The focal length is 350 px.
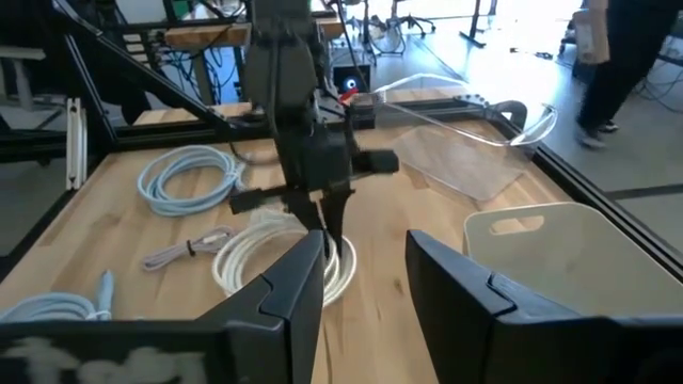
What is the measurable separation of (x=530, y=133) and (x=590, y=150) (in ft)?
7.10

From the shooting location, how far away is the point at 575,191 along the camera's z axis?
18.62 inches

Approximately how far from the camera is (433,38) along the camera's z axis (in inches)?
165.79

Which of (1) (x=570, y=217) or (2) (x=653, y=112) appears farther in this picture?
(2) (x=653, y=112)

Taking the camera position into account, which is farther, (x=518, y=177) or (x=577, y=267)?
(x=518, y=177)

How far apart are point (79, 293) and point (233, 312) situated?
0.42m

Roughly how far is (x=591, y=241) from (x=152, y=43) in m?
1.81

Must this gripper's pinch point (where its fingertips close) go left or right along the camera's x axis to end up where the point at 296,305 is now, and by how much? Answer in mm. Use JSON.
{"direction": "left", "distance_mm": 19}

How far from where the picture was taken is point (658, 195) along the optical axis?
1755mm

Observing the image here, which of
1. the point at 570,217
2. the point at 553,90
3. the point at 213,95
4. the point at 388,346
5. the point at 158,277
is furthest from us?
the point at 553,90

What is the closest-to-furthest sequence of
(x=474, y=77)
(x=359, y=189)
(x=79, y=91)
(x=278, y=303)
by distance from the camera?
(x=278, y=303), (x=359, y=189), (x=79, y=91), (x=474, y=77)

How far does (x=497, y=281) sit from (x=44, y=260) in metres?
0.53

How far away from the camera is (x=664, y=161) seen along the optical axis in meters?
2.01

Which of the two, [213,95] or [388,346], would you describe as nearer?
[388,346]

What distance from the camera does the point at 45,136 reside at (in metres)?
0.65

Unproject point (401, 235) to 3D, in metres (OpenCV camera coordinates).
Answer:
(0.077, 0.054, 0.434)

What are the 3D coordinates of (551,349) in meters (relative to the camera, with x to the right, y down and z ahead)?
(0.030, 0.023, 0.049)

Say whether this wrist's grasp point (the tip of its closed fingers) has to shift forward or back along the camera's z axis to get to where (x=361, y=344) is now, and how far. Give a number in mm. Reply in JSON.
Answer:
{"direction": "forward", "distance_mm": 212}

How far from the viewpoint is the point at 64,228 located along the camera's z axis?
468 mm

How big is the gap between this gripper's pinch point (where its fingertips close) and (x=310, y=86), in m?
0.21

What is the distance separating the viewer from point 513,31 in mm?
4175

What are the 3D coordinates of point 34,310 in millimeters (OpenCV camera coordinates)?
(-303, 119, 343)

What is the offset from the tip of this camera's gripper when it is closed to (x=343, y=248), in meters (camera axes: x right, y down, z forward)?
(-0.007, 0.046, 0.287)

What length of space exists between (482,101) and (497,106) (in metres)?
0.04

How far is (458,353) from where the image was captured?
0.252 ft

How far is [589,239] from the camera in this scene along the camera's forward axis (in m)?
0.34

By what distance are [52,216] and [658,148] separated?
2889 millimetres
